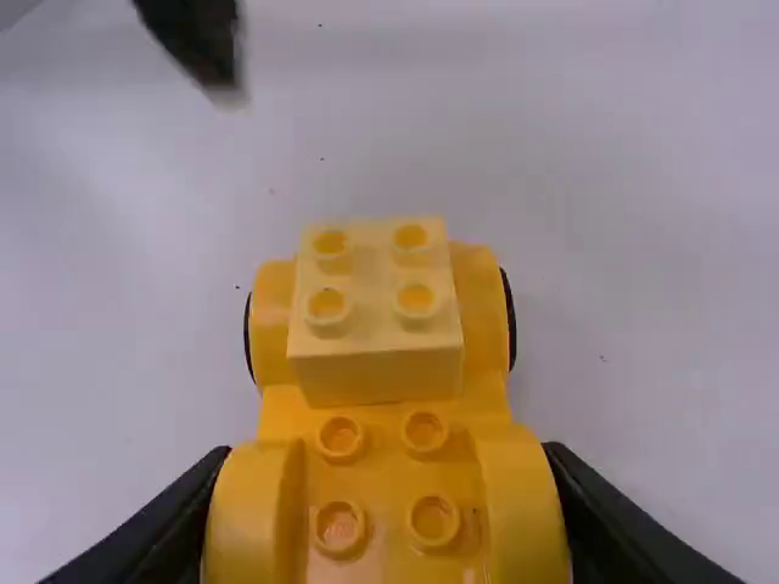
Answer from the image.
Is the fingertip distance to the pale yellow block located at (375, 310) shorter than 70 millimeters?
yep
